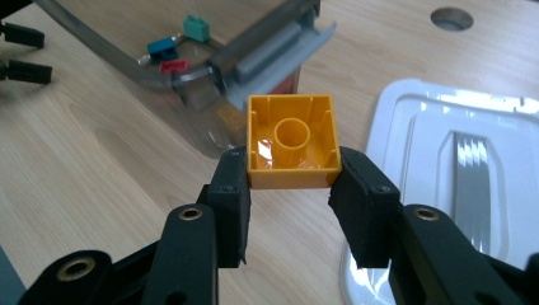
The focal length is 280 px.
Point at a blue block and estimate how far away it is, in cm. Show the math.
Location: (162, 47)
Opposite edges: (150, 54), (174, 47)
Size in the image = sqrt((174 - 150)**2 + (54 - 47)**2) = 25 px
Actual size ~ 3.1 cm
Distance = focal length * actual size / size in the image = 280 * 3.1 / 25 = 34.7 cm
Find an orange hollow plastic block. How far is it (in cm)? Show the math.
Location: (290, 130)
Opposite edges: (294, 95), (294, 187)
Size in the image = 187 - 95 = 92 px
Actual size ~ 3.6 cm
Distance = focal length * actual size / size in the image = 280 * 3.6 / 92 = 11.0 cm
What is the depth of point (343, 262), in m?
0.212
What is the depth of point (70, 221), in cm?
25.2
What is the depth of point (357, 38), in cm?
34.3
